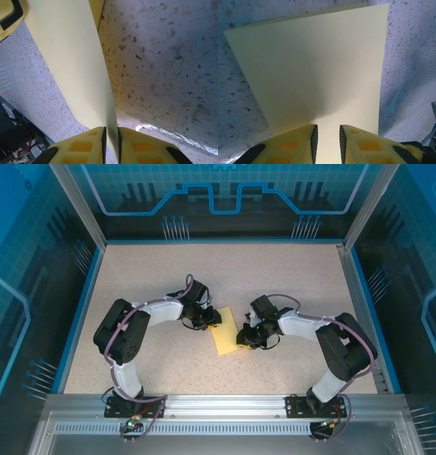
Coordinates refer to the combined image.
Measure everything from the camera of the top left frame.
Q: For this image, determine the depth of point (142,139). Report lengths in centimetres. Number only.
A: 7.0
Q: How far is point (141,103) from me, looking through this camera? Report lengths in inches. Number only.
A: 3.6
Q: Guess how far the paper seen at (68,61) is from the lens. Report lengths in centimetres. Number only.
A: 11.6
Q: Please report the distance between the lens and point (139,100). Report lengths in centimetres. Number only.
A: 9.1
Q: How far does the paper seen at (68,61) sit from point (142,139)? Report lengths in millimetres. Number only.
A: 85
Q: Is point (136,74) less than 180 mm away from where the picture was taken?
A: yes
